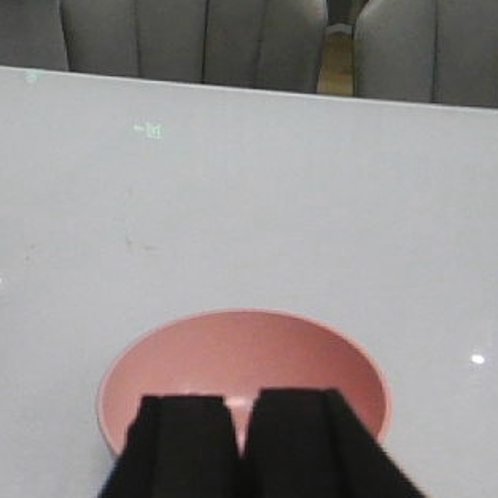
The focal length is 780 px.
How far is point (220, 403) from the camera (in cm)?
11.4
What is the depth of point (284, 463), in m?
0.100
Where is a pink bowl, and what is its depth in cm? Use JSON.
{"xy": [225, 352], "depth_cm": 42.7}
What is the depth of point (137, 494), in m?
0.092
